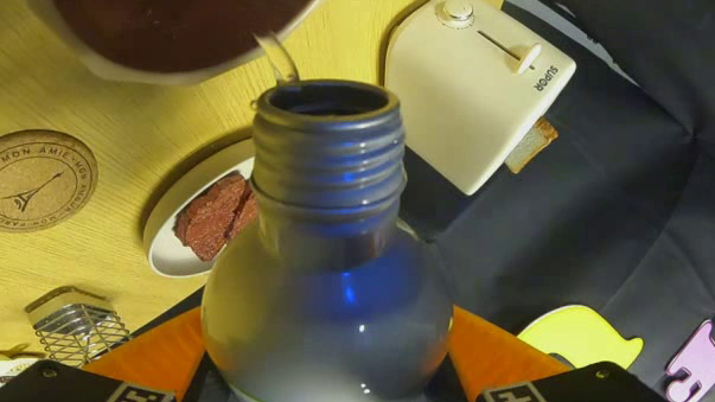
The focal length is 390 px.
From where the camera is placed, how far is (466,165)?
1.322 feet

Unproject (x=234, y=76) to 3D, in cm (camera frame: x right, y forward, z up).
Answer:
(-9.4, 27.0, 10.7)

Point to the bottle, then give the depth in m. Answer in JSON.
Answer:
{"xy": [326, 300], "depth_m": 0.081}

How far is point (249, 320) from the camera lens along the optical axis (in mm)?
85

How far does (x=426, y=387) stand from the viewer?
10.7 cm

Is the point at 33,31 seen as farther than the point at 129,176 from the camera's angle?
No

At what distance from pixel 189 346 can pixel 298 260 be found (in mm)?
60

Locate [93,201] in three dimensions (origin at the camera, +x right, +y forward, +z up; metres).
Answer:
(-0.208, 0.258, -0.008)

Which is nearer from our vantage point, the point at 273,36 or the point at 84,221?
the point at 273,36

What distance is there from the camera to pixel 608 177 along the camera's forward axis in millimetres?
661

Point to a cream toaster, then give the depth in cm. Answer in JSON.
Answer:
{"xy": [477, 87], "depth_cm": 32.4}

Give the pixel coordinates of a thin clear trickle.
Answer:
[279, 55]

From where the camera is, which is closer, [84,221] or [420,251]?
[420,251]

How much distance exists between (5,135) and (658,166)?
101.1cm

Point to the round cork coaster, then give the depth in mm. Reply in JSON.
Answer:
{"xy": [27, 180], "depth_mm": 189}

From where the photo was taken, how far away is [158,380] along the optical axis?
0.09 metres

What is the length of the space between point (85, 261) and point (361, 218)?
36.3 cm

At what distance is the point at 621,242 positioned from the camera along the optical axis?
2.049 ft

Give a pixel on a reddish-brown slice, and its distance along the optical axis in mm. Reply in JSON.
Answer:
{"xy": [216, 215], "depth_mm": 359}

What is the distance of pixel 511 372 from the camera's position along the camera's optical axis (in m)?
0.09

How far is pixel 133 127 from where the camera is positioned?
235mm

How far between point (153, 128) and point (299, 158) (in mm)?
233
